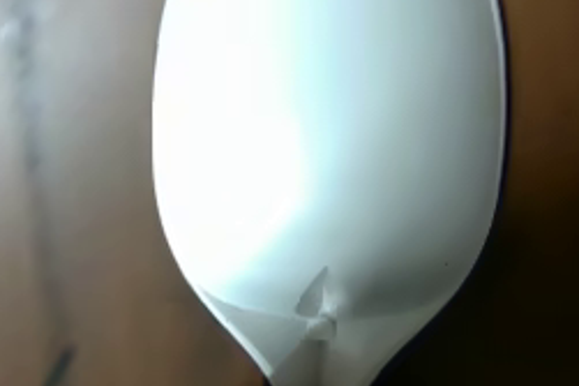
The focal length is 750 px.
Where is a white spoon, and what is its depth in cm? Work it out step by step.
Position in the image: (328, 102)
Opposite edges: (155, 177), (499, 177)
Span in pixels = 499 - 155 = 344 px
True span ~ 3.8 cm
Distance from the camera = focal length * true span / span in pixels = 750 * 3.8 / 344 = 8.3 cm
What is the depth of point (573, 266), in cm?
8.6
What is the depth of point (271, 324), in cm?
8.9
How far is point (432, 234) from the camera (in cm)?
8.4
